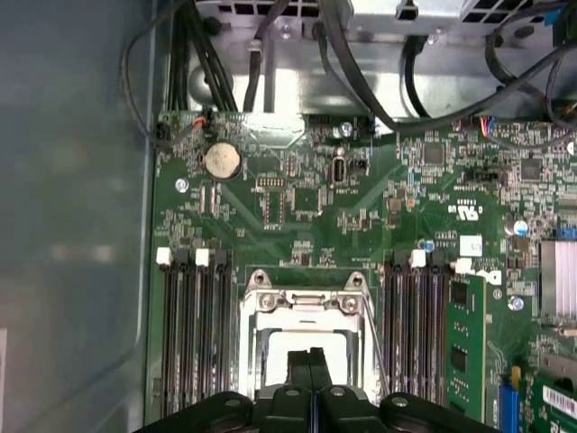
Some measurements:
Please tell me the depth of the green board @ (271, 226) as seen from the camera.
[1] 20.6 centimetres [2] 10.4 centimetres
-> [1] 20.6 centimetres
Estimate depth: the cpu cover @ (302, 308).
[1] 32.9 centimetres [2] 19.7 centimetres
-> [2] 19.7 centimetres
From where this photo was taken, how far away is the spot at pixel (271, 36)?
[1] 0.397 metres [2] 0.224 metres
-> [2] 0.224 metres
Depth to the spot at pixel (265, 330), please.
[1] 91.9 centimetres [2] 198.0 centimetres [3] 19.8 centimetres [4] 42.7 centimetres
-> [3] 19.8 centimetres
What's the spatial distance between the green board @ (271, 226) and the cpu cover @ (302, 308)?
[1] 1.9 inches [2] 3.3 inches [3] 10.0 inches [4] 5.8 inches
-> [1] 1.9 inches
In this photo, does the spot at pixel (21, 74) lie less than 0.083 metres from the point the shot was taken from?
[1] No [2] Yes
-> [1] No
